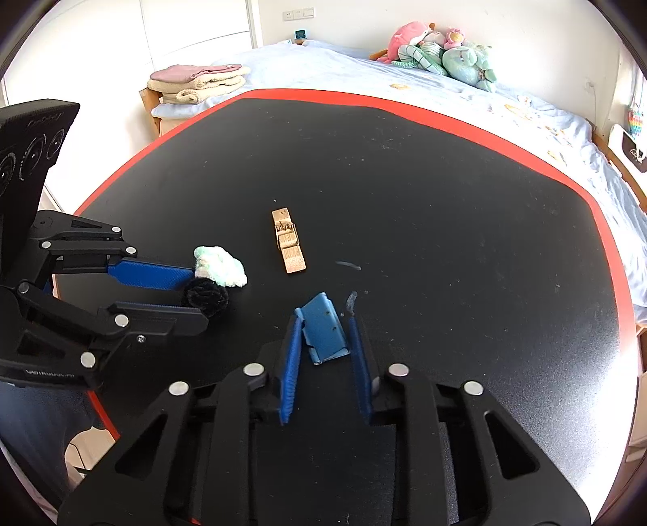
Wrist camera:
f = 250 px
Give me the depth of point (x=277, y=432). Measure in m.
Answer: About 0.097 meters.
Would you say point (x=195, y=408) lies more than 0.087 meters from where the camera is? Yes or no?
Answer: No
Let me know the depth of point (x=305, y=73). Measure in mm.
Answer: Point (x=305, y=73) sits about 757 millimeters away.
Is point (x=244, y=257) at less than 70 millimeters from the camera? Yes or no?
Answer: No
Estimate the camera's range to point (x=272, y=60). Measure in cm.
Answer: 77.6 centimeters or so.
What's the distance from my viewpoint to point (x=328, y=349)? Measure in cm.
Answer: Looks like 11.4 centimeters.
